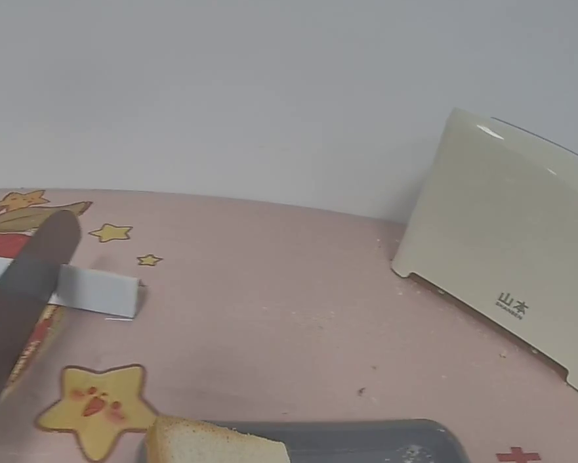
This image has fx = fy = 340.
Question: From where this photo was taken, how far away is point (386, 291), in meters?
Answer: 0.304 meters

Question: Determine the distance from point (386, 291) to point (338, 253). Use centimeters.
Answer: 6.9 centimeters

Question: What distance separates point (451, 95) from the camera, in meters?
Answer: 0.435 meters

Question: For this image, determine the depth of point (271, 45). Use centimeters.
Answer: 38.1 centimeters

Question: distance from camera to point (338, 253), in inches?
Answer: 13.9 inches

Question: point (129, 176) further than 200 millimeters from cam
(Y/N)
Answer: Y

